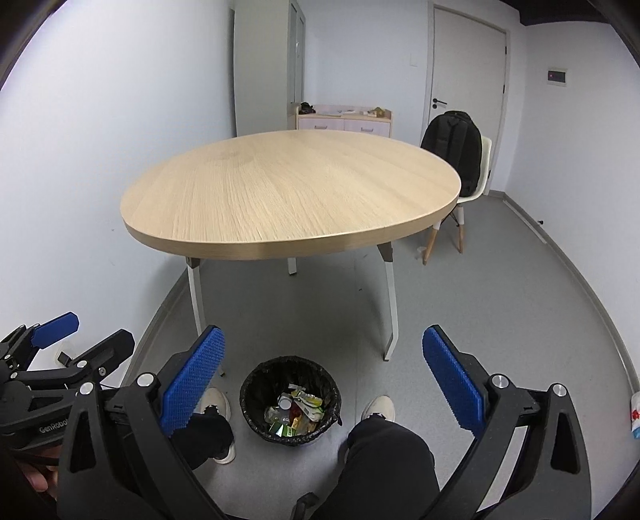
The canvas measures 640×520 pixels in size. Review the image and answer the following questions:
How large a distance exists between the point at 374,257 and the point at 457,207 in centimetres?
61.3

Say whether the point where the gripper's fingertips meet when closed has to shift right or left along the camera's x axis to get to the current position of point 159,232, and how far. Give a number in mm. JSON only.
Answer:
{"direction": "left", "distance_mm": 219}

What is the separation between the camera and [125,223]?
0.991 ft

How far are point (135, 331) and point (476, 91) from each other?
3.330 metres

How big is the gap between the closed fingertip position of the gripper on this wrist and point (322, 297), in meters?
1.061

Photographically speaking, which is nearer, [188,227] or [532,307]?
[188,227]

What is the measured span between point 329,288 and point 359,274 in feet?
0.644

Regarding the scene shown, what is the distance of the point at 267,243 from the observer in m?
0.250

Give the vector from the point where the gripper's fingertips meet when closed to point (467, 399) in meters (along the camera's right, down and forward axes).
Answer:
(0.053, 0.016, -0.057)

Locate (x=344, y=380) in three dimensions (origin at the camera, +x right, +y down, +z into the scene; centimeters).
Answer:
(6.8, 44.6, 84.2)

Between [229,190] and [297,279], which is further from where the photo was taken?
[297,279]

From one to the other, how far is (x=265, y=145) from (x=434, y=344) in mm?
710

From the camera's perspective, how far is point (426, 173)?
459mm

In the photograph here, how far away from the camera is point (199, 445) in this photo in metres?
0.388

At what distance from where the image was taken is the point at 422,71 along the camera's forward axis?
1752 mm

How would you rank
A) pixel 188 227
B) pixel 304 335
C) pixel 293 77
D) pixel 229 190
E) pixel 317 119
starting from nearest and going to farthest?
pixel 188 227, pixel 229 190, pixel 304 335, pixel 293 77, pixel 317 119

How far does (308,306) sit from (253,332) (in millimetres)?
285

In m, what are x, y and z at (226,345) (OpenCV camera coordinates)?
(-0.423, 0.358, 0.944)

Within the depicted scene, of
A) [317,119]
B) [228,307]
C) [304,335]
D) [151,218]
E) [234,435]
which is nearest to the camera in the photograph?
[151,218]

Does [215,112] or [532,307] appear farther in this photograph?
[215,112]

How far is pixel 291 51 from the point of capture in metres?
1.218

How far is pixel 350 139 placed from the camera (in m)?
0.714

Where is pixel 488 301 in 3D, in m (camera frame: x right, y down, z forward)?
(0.899, 0.226, 1.141)

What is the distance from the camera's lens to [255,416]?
578 mm

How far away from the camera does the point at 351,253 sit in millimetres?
1469

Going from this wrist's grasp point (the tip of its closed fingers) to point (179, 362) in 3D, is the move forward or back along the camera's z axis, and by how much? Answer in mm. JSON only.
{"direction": "back", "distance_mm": 46}

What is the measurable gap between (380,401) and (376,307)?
500 mm
